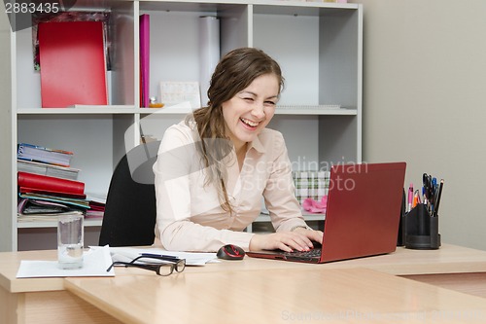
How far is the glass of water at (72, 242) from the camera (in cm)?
232.6
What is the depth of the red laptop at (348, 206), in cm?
250.5
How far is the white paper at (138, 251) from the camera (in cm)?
247.2
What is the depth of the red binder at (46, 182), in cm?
349.9
